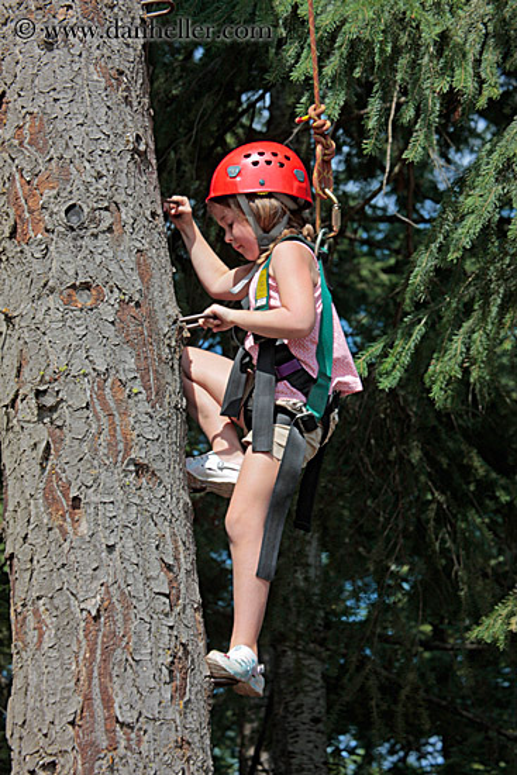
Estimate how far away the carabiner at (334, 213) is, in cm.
668.7
